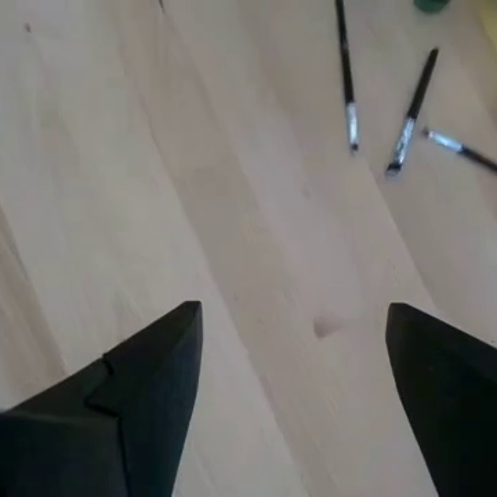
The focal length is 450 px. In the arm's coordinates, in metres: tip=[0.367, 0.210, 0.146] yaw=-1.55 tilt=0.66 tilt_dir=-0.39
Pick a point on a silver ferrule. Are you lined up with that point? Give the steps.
Silver ferrule: at (349, 108)
Spot straight below the gripper: (193, 341)
Offset right in the picture ~ 0.111 m
Offset up in the picture ~ 0.170 m
Picture right, in the arm's axes = (cos(yaw), sin(yaw)) = (cos(-1.55), sin(-1.55)) = (0.021, -1.000)
Picture up, in the arm's axes = (-sin(yaw), cos(yaw)) = (1.000, 0.021)
Move = offset right * picture right + offset up * picture up = 0.111 * (0.021, -1.000) + 0.170 * (1.000, 0.021) = (0.172, -0.107) m
Target = tip + move = (0.367, 0.210) + (0.172, -0.107) = (0.539, 0.103) m
Length of the move = sqrt(0.172**2 + (-0.107)**2) = 0.203 m
Lined up (within 0.02 m)? 0.203 >= 0.02, so no
